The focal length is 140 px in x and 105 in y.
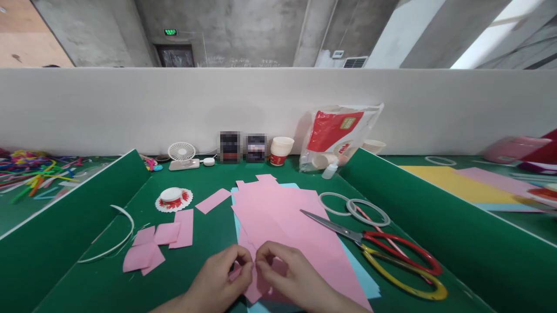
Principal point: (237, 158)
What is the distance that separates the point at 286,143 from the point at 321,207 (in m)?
0.271

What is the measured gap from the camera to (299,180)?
48.5 cm

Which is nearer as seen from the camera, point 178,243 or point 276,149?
point 178,243

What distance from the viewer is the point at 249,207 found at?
1.228 feet

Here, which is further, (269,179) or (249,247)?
(269,179)

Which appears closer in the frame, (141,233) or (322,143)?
(141,233)

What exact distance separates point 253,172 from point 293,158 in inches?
8.61

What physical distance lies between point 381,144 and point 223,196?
2.088 ft

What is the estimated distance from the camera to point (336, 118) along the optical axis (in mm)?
385

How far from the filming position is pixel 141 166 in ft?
1.504

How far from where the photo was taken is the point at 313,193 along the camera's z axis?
1.406 ft

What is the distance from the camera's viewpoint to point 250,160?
0.614 metres

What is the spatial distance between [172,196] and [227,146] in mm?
306

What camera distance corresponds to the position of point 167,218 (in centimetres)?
35.1

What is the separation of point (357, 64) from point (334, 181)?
561.4 cm

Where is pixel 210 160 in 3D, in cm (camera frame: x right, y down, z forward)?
(-11.1, 1.1, 56.8)

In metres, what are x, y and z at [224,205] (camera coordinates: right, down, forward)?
(-0.036, 0.171, 0.383)

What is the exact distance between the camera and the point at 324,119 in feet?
1.298

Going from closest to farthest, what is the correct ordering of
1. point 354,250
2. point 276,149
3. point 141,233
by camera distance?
point 354,250 < point 141,233 < point 276,149

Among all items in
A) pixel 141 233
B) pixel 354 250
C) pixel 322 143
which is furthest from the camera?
pixel 322 143

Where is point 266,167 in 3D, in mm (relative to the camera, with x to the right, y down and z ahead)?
(115, 52, 558)

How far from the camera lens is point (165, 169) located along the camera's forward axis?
0.544 metres

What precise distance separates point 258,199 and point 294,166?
267 millimetres
